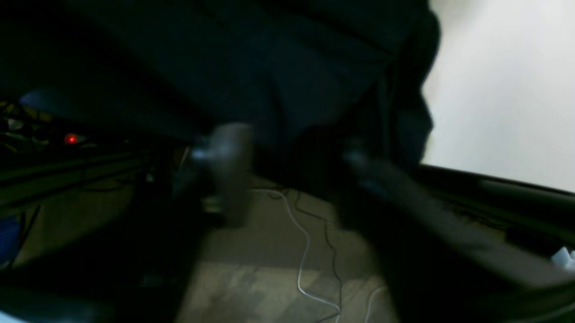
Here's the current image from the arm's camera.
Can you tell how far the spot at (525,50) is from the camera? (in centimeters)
I'd estimate 18.2 cm.

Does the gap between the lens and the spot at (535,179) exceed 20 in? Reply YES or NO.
NO

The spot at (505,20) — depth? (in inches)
Depth: 6.9 in.

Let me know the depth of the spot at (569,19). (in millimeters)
About 185 mm.

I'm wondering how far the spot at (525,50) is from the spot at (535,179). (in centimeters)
I get 10.3 cm.

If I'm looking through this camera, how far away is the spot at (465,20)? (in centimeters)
The spot at (465,20) sits about 17.0 cm away.

